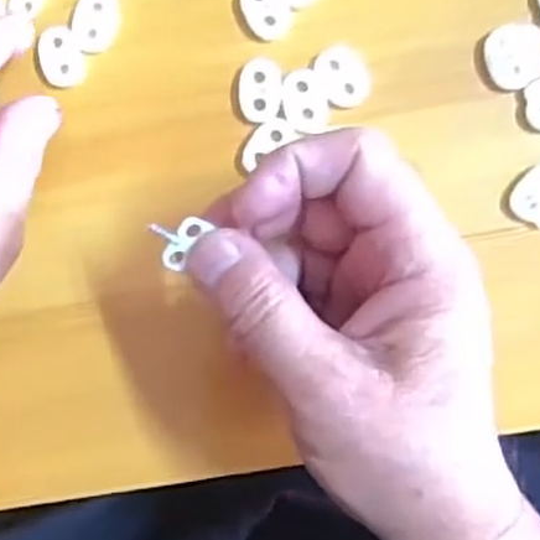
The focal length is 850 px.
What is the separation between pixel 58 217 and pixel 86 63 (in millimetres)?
60

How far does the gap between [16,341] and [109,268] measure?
4.6 centimetres

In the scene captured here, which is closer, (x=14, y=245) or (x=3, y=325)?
(x=14, y=245)

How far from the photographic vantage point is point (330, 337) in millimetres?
249

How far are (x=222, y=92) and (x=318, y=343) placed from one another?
121 millimetres

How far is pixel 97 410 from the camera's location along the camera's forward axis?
327 mm

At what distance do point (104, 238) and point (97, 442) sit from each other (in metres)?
0.08

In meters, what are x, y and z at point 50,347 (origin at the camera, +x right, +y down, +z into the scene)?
(-0.086, 0.030, 0.324)

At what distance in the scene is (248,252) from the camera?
25.8 cm

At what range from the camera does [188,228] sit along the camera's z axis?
263 mm

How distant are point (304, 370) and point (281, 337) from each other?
0.45 inches

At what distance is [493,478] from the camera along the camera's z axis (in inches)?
10.37

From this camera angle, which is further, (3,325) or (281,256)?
(3,325)

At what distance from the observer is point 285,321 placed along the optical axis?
0.813ft

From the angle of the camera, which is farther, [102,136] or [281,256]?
[102,136]

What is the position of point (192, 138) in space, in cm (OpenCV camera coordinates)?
(-3.0, -5.0, 32.5)

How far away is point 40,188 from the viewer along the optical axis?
1.042 feet

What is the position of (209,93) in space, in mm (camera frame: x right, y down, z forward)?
(-24, -67, 324)

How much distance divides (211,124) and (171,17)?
0.143 feet

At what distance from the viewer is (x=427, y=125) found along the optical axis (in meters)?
0.33

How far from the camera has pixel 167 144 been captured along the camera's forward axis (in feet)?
1.06
